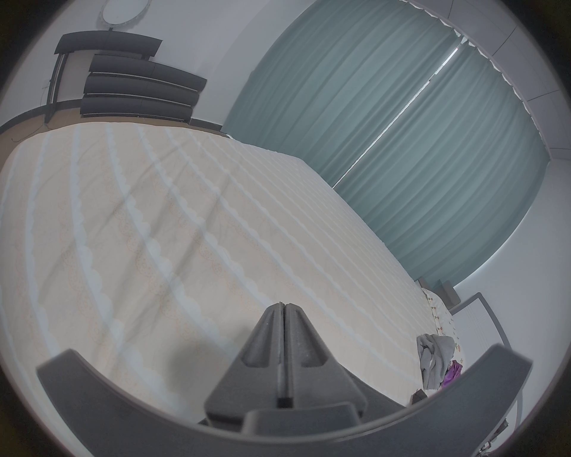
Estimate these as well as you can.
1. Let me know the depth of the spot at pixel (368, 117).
103.9 cm.
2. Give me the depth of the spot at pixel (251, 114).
150.7 cm.
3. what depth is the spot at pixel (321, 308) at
24.6 cm.
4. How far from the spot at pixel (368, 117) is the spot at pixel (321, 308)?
148.8 cm.
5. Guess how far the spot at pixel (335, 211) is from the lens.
69.9 cm.
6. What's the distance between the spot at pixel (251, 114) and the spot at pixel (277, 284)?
192.8 cm.
